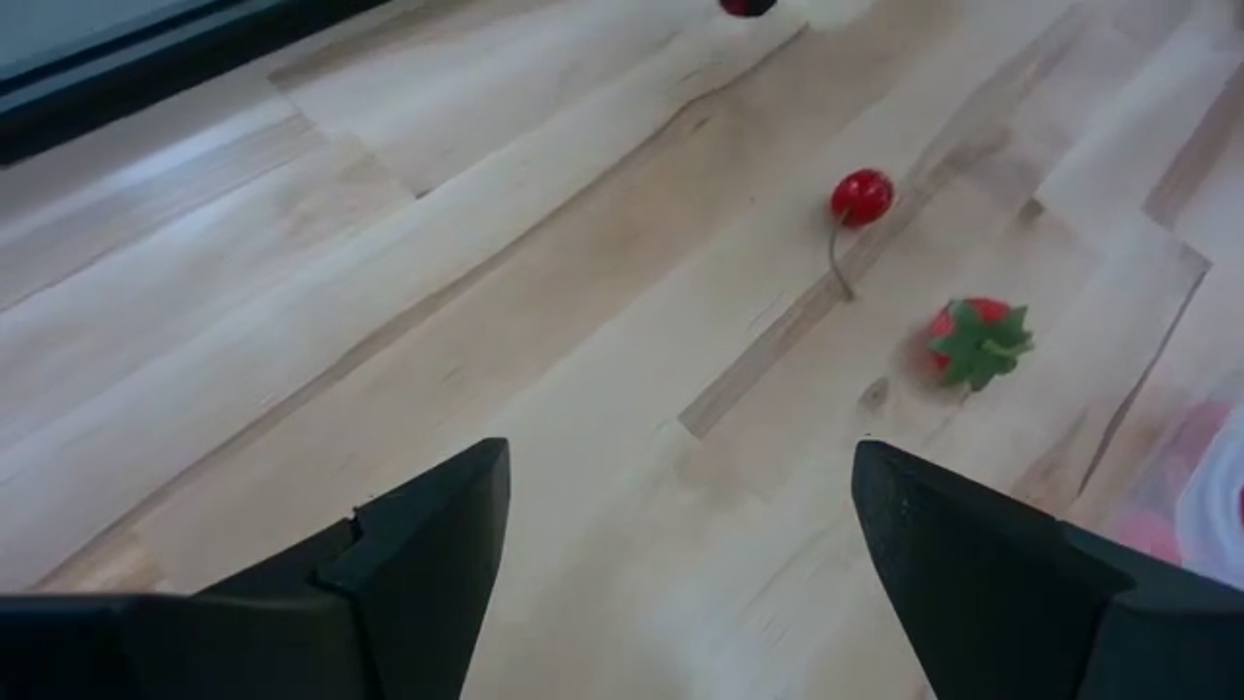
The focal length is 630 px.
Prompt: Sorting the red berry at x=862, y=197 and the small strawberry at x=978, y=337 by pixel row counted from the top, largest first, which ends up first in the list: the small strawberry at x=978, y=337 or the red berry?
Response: the small strawberry

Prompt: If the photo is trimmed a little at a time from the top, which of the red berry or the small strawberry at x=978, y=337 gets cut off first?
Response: the red berry

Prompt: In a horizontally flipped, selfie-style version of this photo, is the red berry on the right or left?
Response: left

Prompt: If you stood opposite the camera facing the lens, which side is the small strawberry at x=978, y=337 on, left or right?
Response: left

